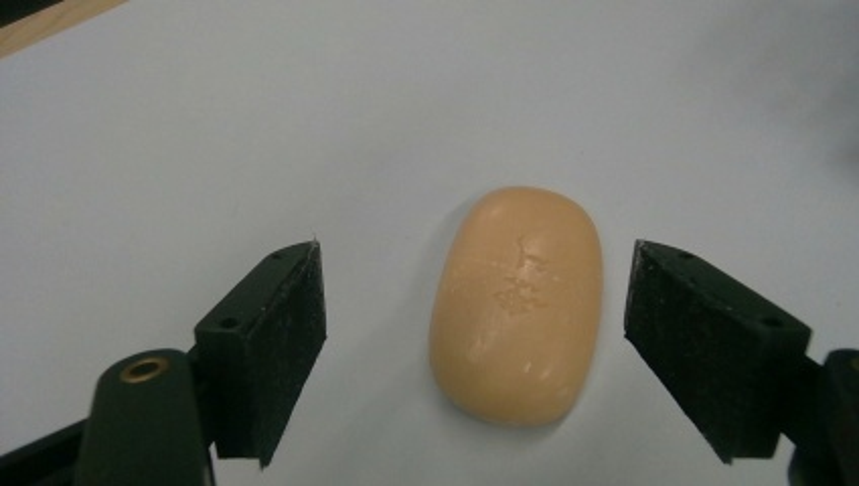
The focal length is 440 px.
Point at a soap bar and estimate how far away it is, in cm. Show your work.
Position in the image: (517, 304)
Edges: (495, 421), (542, 189)
Size in the image = √((542 - 495)² + (421 - 189)²) = 237 px
Actual size ≈ 8.6 cm
Depth = focal length × actual size / size in the image = 440 × 8.6 / 237 = 16.0 cm
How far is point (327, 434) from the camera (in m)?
0.15
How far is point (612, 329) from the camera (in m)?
0.17
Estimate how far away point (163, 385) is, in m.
0.06
